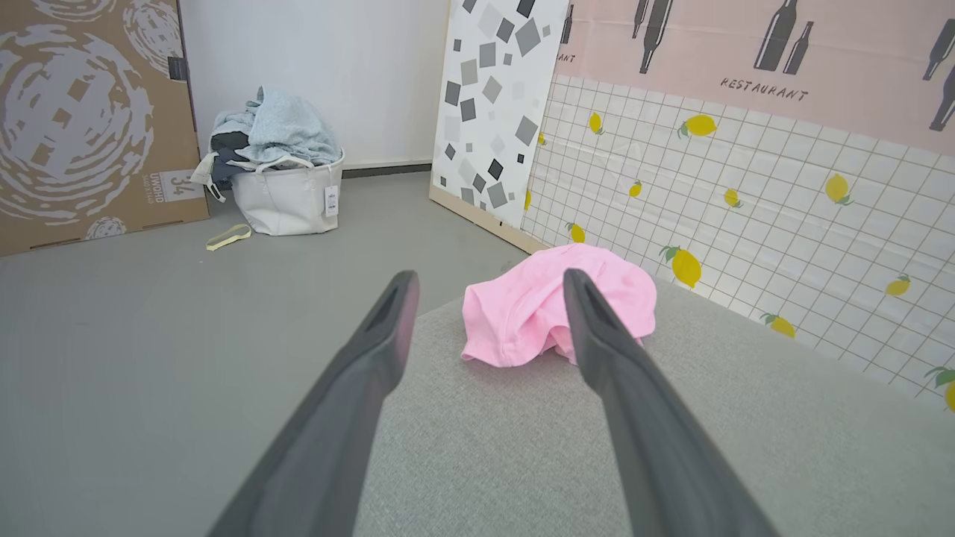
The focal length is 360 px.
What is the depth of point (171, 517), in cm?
52.3
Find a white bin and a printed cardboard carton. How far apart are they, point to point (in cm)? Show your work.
White bin: at (287, 198), depth ≈ 124.5 cm
Printed cardboard carton: at (82, 119), depth ≈ 102.8 cm
Gap in the image plane ≈ 57.5 cm
Depth gap = 124.5 - 102.8 = 21.7 cm
Distance = √(gap in the image plane² + depth gap²) = √(57.5² + 21.7²) = 61.5 cm
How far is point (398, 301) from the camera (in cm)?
9.3
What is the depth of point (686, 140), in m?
0.920
